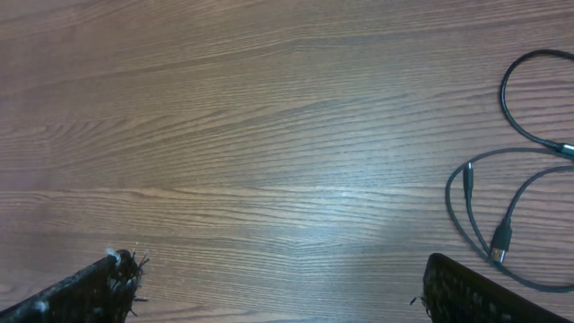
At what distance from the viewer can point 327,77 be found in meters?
0.413

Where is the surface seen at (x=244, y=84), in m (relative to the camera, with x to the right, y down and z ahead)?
(-0.062, -0.115, 0.447)

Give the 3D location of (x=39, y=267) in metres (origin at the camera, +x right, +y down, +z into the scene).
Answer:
(-0.415, 0.183, 0.489)

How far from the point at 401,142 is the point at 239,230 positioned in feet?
0.808

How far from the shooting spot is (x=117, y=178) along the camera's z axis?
47.8 cm

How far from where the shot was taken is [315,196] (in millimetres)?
386

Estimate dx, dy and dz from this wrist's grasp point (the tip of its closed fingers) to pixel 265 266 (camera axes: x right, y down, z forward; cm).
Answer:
(-2.5, 10.7, 29.2)

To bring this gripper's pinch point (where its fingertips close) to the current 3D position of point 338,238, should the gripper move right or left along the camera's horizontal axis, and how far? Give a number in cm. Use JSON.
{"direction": "right", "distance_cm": 6.8}

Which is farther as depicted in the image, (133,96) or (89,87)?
(89,87)

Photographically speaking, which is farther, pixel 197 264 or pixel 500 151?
pixel 197 264

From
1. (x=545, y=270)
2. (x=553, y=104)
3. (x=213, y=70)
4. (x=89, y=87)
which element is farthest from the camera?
(x=89, y=87)

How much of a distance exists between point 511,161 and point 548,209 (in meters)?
0.061

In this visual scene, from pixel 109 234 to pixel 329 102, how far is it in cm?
40.0

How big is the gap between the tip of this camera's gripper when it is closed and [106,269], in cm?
5.1

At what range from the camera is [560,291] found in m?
0.300

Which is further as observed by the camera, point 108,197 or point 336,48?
point 108,197

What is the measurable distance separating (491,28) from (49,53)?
30.33 inches

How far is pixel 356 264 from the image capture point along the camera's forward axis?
0.357 meters

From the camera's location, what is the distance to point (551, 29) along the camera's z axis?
34.8cm

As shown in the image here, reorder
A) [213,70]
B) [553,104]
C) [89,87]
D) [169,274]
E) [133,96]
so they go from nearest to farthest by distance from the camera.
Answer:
[553,104] → [169,274] → [213,70] → [133,96] → [89,87]

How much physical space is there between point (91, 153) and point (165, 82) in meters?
0.181

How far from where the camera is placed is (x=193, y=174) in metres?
0.441

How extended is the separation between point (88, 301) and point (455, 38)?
45.1 cm

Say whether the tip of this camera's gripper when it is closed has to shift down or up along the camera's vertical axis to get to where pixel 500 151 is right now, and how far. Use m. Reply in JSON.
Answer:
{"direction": "up", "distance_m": 0.045}

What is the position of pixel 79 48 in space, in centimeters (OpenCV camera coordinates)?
(-40.1, -21.9, 56.4)

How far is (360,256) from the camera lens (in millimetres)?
357

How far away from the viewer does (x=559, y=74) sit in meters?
0.337
